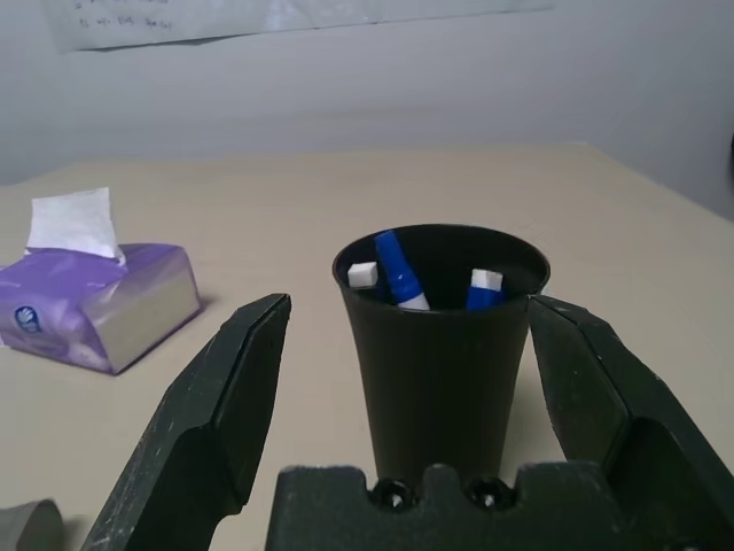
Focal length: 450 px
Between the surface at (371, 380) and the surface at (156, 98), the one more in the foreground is the surface at (371, 380).
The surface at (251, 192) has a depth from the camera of 77.1 cm.
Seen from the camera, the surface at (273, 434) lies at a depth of 25.6 cm.
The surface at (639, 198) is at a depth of 62.1 cm.
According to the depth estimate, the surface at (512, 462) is 23.0 cm from the camera.
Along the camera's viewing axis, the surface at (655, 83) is 130.5 cm out.
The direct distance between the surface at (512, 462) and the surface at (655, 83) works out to 147.1 cm.
